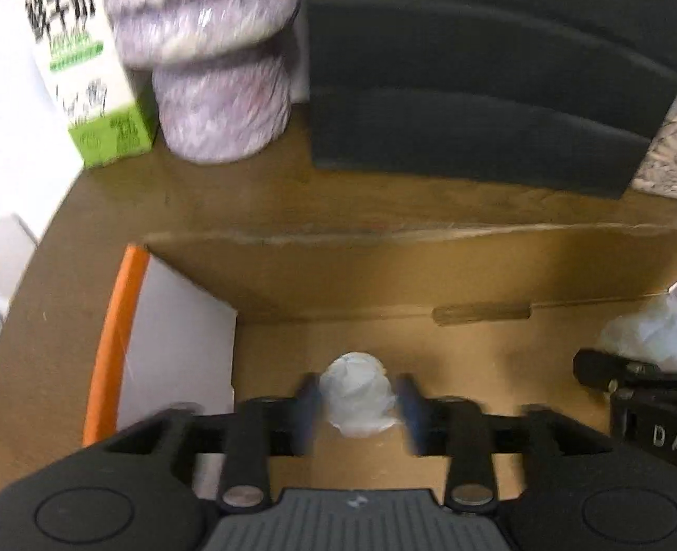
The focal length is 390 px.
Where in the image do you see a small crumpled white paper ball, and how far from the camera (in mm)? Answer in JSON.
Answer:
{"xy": [357, 396], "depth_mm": 159}

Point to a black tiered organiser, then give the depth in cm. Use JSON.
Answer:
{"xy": [494, 66], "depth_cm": 20.3}

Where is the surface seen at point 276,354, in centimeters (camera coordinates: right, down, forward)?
(-3.2, 4.0, 19.4)

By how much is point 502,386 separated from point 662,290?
147mm

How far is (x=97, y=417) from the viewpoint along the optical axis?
10.6 cm

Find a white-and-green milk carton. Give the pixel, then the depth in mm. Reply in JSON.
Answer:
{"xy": [85, 55], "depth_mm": 216}

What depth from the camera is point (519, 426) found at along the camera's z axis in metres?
0.09

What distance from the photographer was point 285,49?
258 mm

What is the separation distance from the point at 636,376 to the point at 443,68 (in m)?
0.20

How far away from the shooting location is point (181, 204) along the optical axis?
266 mm

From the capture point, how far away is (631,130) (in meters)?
0.21

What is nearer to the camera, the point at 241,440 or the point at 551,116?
the point at 241,440

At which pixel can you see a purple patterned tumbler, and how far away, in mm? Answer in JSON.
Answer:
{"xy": [216, 50], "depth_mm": 199}

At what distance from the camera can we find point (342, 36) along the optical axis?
0.20 meters

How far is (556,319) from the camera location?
0.20 m

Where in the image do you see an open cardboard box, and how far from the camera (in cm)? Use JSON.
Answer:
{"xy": [415, 276], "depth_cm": 18.3}

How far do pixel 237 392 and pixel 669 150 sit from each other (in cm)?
36.2

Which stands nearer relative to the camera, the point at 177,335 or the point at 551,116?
the point at 177,335

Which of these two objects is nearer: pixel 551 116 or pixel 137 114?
pixel 551 116

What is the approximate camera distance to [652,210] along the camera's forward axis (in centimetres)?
25.4

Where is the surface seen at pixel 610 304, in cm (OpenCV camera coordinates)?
(17.2, 1.8, 20.4)

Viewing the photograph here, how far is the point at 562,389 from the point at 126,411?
0.20 metres
